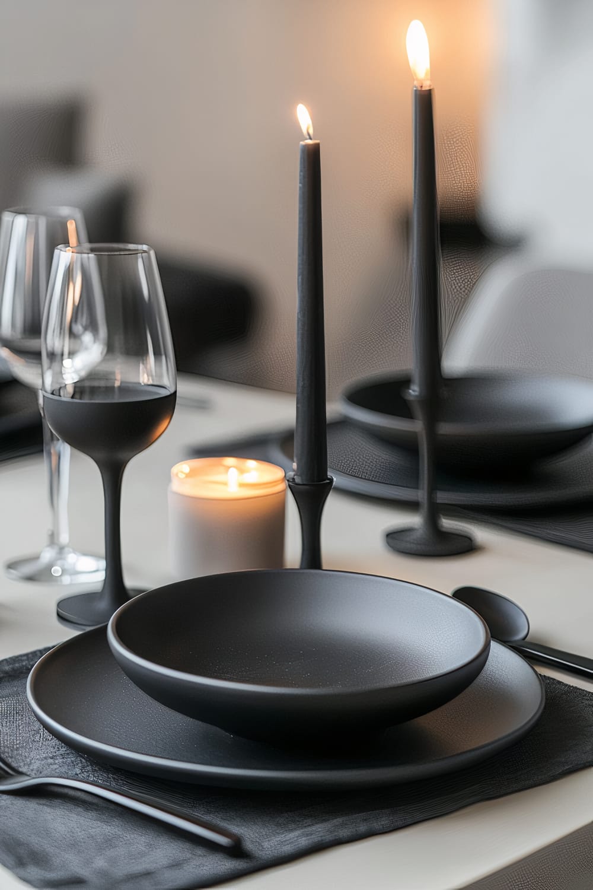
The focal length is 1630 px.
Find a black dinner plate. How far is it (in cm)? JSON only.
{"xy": [244, 763], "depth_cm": 78.7}
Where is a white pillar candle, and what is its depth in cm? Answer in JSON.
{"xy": [226, 516], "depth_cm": 104.3}
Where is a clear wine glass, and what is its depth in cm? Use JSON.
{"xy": [106, 380], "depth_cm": 100.4}
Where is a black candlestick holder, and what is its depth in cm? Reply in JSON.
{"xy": [427, 493], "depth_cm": 115.0}
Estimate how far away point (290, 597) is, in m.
0.906
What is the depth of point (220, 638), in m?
0.880
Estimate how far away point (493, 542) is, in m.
1.151
